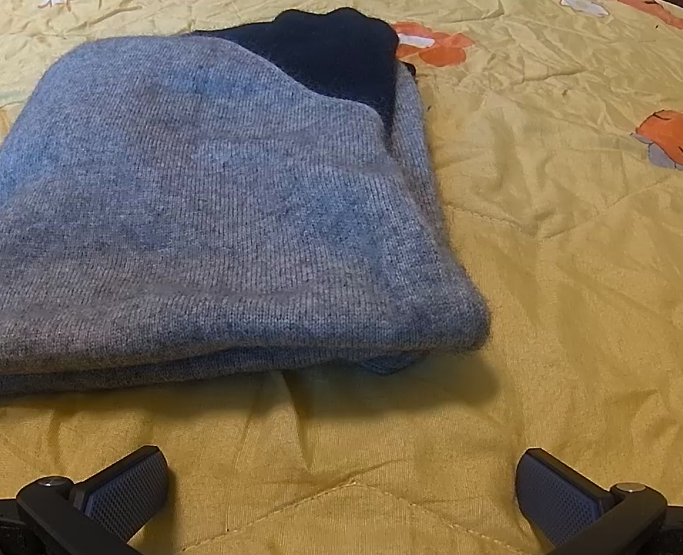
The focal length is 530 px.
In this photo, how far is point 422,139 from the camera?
0.22m

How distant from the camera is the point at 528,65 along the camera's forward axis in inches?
13.84

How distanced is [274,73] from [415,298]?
16.1 cm

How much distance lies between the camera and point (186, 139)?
0.712ft

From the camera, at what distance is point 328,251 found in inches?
6.59

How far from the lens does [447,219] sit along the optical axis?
0.22 m

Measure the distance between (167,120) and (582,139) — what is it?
0.718 ft

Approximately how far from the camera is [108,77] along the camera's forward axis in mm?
229

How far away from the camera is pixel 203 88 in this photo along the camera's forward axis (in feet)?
0.78

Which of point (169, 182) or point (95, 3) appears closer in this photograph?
point (169, 182)

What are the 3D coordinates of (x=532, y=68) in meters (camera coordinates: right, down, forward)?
(0.136, -0.154, 0.347)

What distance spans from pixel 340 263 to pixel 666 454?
0.401 ft

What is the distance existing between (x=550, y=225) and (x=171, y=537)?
18.8 centimetres

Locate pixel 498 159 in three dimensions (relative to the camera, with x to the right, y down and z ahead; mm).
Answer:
(77, -60, 251)

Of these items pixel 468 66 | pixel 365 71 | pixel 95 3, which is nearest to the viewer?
pixel 365 71

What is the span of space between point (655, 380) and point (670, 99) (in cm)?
28.4

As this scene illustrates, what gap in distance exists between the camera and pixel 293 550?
0.12 meters

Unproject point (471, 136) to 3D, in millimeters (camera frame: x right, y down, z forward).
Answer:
(67, -75, 266)

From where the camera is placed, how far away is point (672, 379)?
6.26 inches

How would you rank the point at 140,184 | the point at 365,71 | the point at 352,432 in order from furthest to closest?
1. the point at 365,71
2. the point at 140,184
3. the point at 352,432

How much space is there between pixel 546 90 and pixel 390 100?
0.15m

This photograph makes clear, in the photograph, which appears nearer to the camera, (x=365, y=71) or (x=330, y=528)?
(x=330, y=528)

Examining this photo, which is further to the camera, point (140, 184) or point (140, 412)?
point (140, 184)
